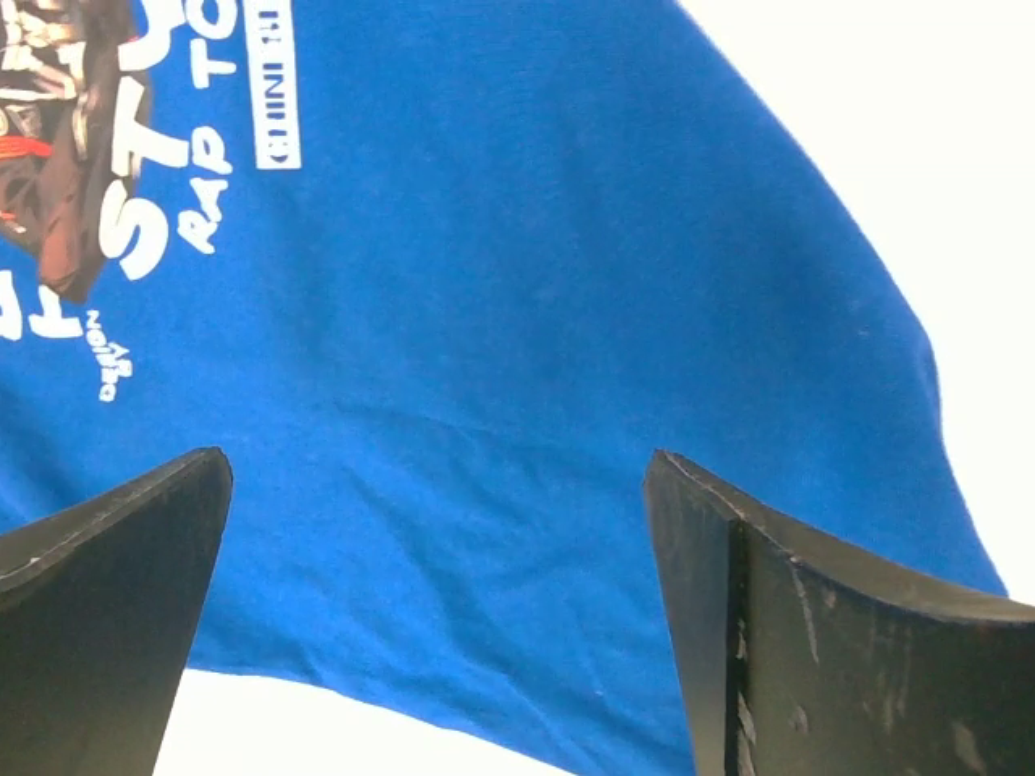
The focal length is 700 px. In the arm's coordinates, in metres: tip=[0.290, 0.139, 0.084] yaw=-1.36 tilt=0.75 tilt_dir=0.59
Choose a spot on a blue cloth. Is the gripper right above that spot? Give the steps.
Blue cloth: at (545, 282)
Where the gripper would land: (510, 403)
Gap right in the image ≈ 0.010 m
Gap up in the image ≈ 0.037 m
Image right, in the arm's axes = (cos(yaw), sin(yaw)) = (cos(-1.36), sin(-1.36)) = (0.209, -0.978)
Image up, in the arm's axes = (-sin(yaw), cos(yaw)) = (0.978, 0.209)
Move = gap right · image right + gap up · image up = 0.010 · (0.209, -0.978) + 0.037 · (0.978, 0.209) = (0.038, -0.002) m
Target = tip + move = (0.290, 0.139) + (0.038, -0.002) = (0.328, 0.137) m
Length of the move = √(0.038² + (-0.002)²) = 0.038 m
Lined up (within 0.02 m)? 0.038 ≥ 0.02, so no
